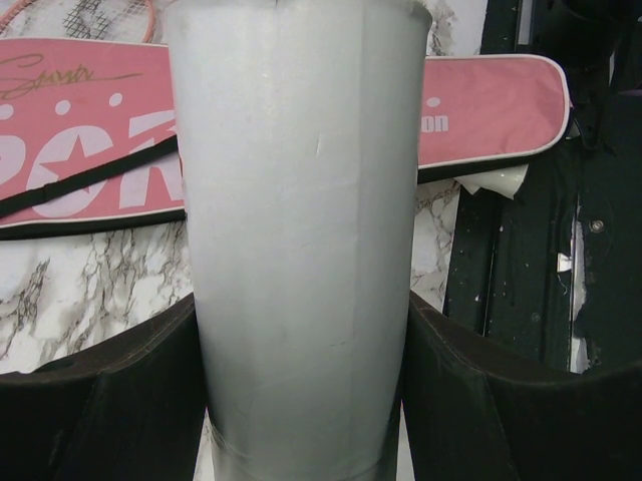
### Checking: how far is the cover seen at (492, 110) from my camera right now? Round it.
30 cm

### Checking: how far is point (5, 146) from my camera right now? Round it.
41 cm

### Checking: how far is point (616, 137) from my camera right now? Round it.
35 cm

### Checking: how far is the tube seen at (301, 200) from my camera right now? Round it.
8 cm

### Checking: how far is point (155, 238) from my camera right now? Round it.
38 cm

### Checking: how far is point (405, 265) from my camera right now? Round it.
10 cm

